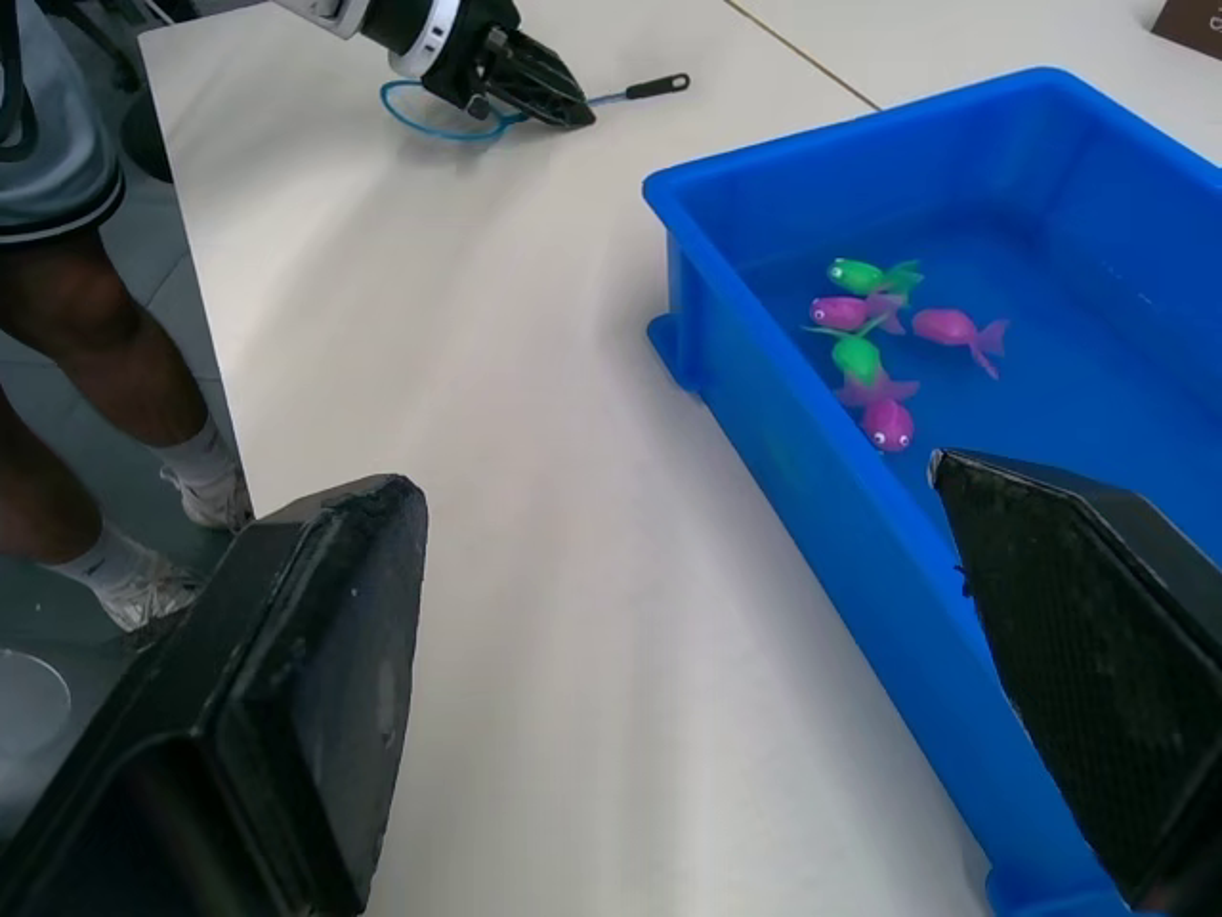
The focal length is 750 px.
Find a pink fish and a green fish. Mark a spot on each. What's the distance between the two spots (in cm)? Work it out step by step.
Pink fish: pixel (944, 325), depth ≈ 30.1 cm
Green fish: pixel (860, 277), depth ≈ 31.2 cm
Gap across the image ≈ 3.7 cm
Depth gap = 31.2 - 30.1 = 1.1 cm
Total distance = sqrt(gap across the image^2 + depth gap^2) = sqrt(3.7^2 + 1.1^2) = 3.9 cm
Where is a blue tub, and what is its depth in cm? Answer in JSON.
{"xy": [1051, 214], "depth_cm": 33.1}
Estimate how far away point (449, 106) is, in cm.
47.2
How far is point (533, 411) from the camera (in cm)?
33.3
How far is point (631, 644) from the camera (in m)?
0.264
